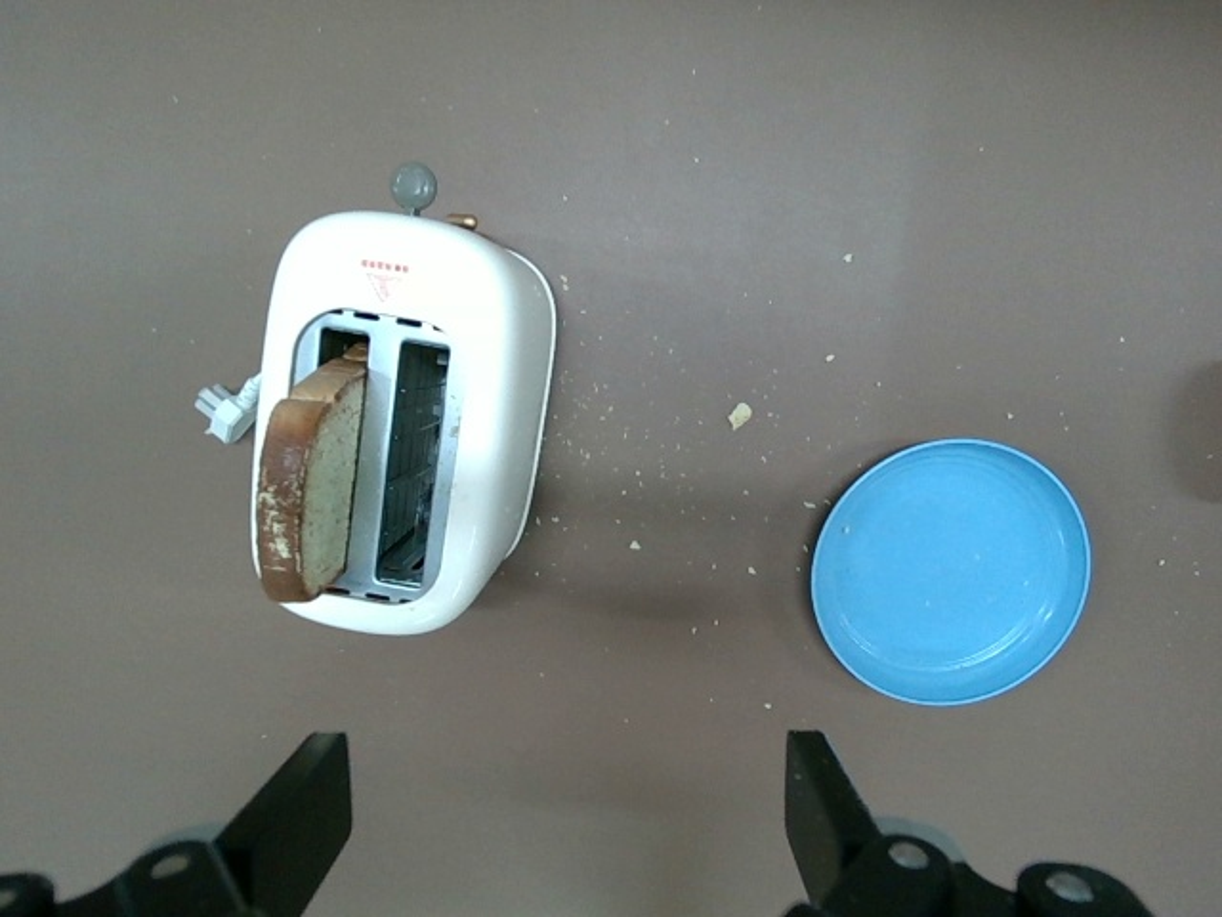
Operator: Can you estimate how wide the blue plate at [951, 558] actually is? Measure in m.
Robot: 0.196 metres
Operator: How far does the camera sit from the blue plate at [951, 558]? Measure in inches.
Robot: 21.2 inches
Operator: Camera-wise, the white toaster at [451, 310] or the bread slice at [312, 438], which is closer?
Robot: the bread slice
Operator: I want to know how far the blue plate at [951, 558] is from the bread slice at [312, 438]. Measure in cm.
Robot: 44.5 centimetres
